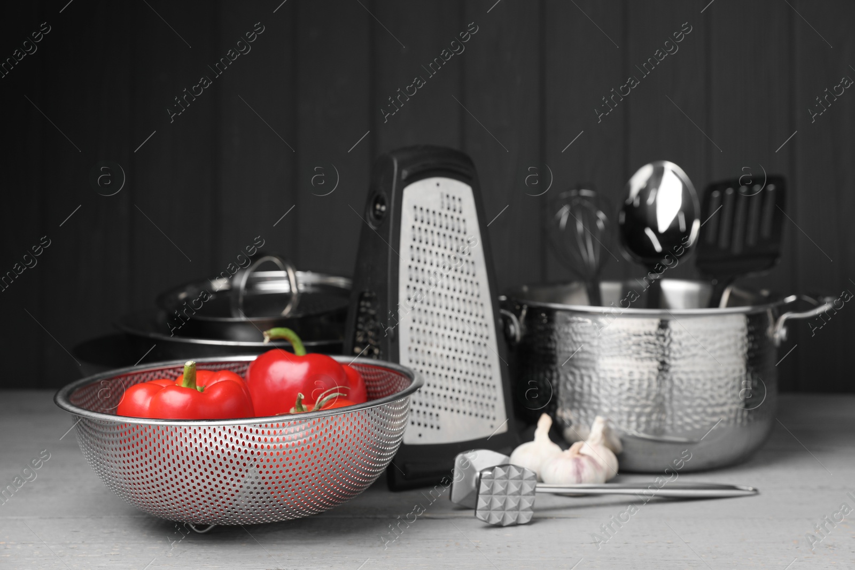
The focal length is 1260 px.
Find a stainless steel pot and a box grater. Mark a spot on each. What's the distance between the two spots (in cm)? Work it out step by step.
Stainless steel pot: at (654, 367), depth ≈ 97.6 cm
Box grater: at (432, 307), depth ≈ 98.6 cm
Gap in the image plane ≈ 17.8 cm
Depth gap = 98.6 − 97.6 = 1.0 cm
Distance = √(gap in the image plane² + depth gap²) = √(17.8² + 1.0²) = 17.8 cm
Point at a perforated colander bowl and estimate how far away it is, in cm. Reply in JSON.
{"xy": [239, 448], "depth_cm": 82.1}
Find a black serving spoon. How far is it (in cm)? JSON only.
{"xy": [658, 220], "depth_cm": 109.1}
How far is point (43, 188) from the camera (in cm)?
133.6
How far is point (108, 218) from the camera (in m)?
1.341
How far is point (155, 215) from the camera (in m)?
1.337
